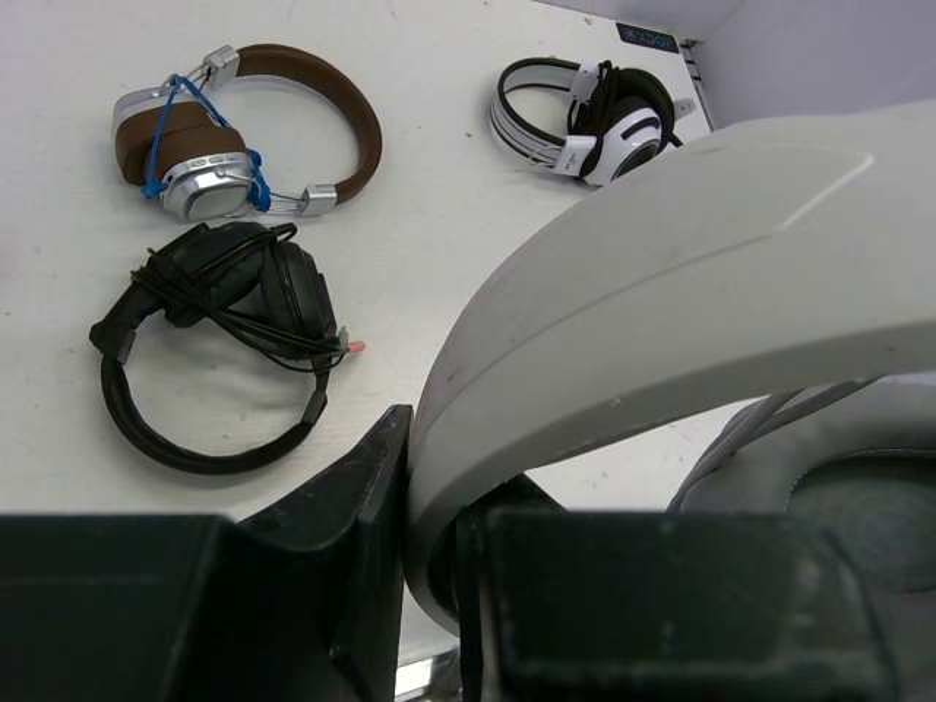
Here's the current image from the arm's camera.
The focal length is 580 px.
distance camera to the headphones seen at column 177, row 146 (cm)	40
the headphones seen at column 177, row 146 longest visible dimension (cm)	22
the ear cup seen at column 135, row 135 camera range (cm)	40
